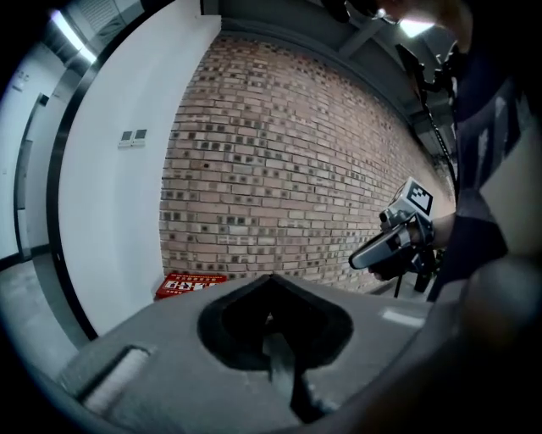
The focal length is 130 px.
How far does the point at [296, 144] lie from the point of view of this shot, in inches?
About 31.5 in
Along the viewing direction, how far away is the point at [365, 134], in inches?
About 38.8 in
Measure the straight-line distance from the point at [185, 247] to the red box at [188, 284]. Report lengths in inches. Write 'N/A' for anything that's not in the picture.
About 8.4 in
